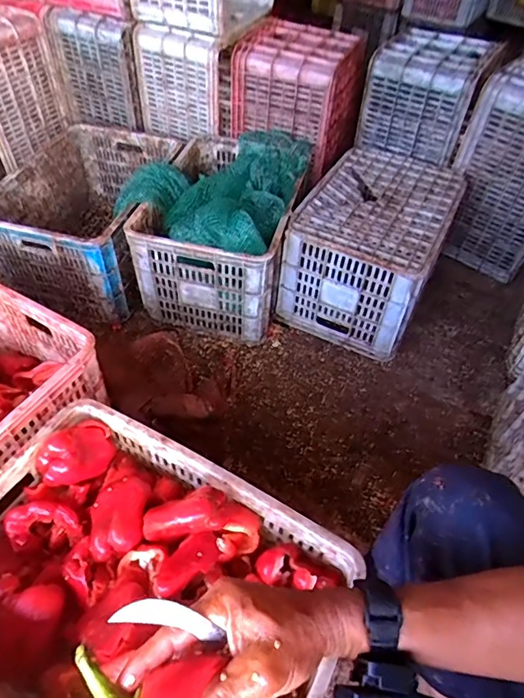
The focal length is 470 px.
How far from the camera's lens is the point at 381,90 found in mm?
1270

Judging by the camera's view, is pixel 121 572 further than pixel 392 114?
No

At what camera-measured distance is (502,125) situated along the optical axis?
1.195 m

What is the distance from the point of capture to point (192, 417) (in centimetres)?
102.0

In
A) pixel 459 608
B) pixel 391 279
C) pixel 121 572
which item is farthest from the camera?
pixel 391 279

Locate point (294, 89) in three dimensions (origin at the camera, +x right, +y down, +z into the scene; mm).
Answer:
(89, -702, 1259)

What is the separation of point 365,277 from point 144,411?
0.575m

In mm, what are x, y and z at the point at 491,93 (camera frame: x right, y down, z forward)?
(599, -667, 1214)

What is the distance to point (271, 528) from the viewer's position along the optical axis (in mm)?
684

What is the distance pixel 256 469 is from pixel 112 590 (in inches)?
17.27

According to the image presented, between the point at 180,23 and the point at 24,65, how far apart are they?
0.513 metres

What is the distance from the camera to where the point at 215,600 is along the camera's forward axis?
32.7cm

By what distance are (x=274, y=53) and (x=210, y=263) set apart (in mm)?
651

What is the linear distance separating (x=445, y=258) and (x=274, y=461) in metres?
0.866

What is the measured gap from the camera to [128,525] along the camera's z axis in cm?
65.4

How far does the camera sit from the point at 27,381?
38.54 inches

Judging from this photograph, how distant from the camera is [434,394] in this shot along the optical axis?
115.8 cm

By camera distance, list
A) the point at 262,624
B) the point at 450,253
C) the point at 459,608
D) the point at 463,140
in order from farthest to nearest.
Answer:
the point at 450,253 → the point at 463,140 → the point at 459,608 → the point at 262,624

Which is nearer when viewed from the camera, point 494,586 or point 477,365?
point 494,586

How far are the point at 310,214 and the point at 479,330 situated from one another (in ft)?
1.930

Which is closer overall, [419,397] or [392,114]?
[419,397]

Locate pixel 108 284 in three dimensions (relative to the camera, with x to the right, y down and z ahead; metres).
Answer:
(-0.378, -0.158, 1.149)

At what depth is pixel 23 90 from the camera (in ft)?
4.740
